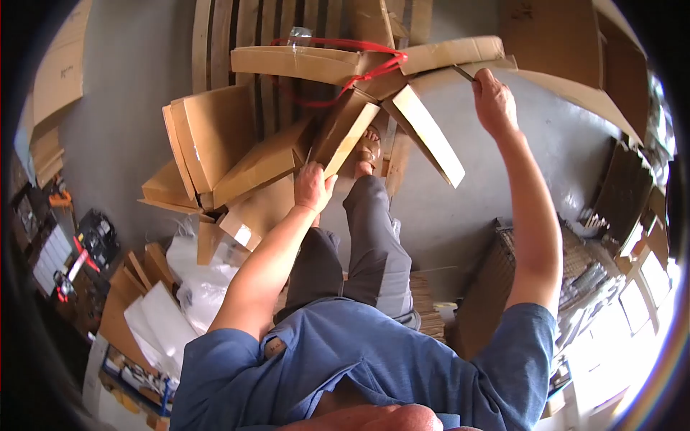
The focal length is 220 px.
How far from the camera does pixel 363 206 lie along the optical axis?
0.599 meters

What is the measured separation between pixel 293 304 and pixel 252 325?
0.335 meters

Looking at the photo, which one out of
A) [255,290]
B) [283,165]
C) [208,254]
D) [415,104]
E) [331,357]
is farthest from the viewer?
[208,254]

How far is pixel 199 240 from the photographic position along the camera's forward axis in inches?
26.40

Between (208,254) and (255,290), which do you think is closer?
(255,290)

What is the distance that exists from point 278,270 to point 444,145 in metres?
0.477

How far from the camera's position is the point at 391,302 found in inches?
19.44

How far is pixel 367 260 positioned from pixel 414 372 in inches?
13.75

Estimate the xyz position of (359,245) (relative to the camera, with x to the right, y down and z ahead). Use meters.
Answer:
(0.038, 0.089, 0.566)

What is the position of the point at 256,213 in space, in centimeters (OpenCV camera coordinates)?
(-30.5, 0.9, 71.8)

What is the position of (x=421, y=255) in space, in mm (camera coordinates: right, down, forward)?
(552, 325, 1522)

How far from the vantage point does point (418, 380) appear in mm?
190

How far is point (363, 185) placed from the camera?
2.200 feet

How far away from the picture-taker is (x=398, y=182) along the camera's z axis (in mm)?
1094

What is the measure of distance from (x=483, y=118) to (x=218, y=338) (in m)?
0.535

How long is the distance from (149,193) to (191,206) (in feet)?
0.787

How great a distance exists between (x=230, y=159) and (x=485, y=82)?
82.1 cm

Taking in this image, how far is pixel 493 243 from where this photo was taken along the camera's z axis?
1.351 m

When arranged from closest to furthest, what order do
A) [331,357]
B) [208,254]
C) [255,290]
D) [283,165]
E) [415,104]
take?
[331,357] < [255,290] < [415,104] < [283,165] < [208,254]

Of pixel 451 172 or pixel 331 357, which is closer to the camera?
pixel 331 357

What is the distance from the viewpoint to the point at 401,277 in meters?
0.520

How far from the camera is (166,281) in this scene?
124.3 centimetres

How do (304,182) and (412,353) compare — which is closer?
(412,353)
